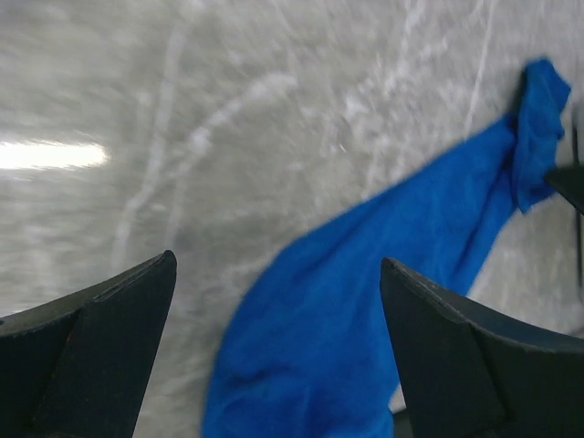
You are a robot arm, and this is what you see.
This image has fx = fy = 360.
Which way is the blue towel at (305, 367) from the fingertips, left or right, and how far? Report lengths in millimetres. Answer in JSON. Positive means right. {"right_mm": 17}
